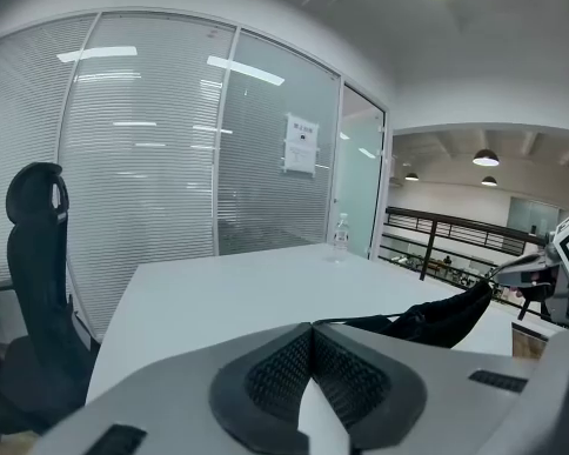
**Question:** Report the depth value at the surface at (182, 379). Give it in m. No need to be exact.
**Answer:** 0.05m

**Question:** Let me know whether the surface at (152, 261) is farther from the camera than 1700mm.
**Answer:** no

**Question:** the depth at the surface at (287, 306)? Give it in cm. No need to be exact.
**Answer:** 44cm

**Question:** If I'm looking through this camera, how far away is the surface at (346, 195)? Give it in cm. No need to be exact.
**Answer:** 190cm

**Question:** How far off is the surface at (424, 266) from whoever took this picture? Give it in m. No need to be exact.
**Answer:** 1.72m

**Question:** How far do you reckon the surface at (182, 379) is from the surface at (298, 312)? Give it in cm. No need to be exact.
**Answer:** 41cm

